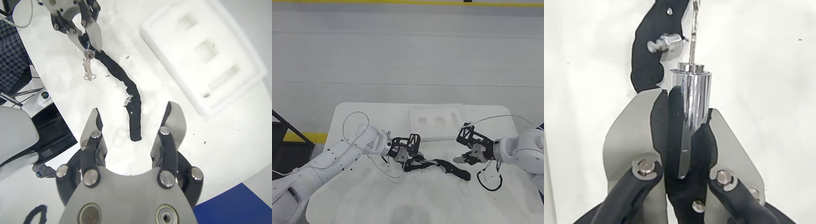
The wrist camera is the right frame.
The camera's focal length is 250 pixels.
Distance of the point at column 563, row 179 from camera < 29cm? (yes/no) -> yes
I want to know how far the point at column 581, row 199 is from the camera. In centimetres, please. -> 22.2cm
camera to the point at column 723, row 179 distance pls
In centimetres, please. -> 8.8cm
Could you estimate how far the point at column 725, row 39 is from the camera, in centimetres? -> 27.2cm
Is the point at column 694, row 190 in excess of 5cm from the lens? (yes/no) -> yes
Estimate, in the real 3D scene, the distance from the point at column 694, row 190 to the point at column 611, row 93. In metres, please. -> 0.176m
